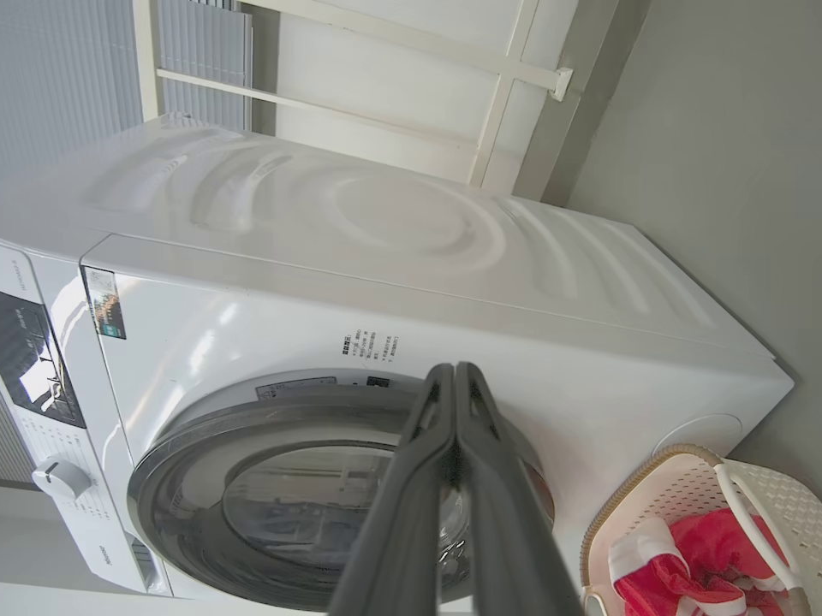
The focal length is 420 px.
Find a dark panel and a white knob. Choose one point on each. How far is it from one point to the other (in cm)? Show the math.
Dark panel: pixel (23, 351), depth ≈ 36.2 cm
White knob: pixel (61, 479), depth ≈ 43.9 cm
Gap in the image plane ≈ 14.4 cm
Depth gap = 43.9 - 36.2 = 7.7 cm
Straight-line distance = √(gap in the image plane² + depth gap²) = √(14.4² + 7.7²) = 16.3 cm
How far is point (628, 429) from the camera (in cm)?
46.8
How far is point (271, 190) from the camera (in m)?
0.513
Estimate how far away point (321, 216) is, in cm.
49.5
